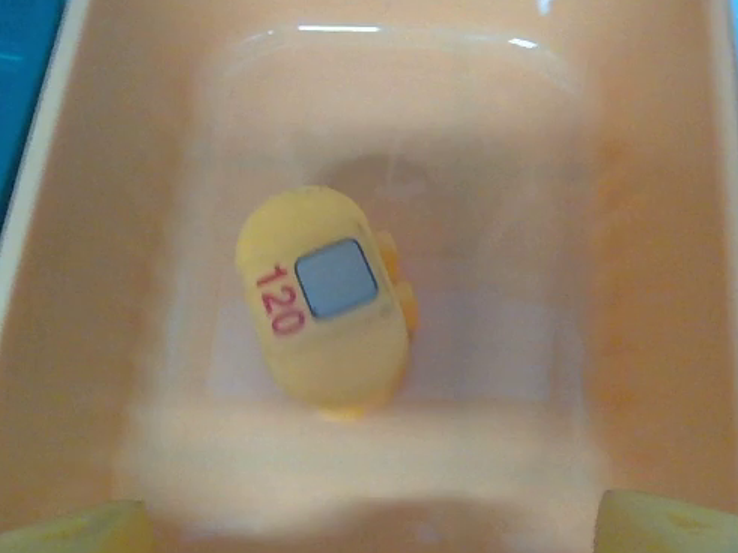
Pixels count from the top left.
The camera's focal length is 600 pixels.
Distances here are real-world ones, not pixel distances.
Euclidean the spot at (647,172)–the spot at (319,104):
11.0 centimeters
the spot at (489,68) distance from lens:
21.5 centimeters
range to the spot at (665,317):
14.7 centimeters
depth of the spot at (319,104):
21.3 centimeters
measured distance the spot at (565,292) to the spot at (257,21):
14.0 centimeters
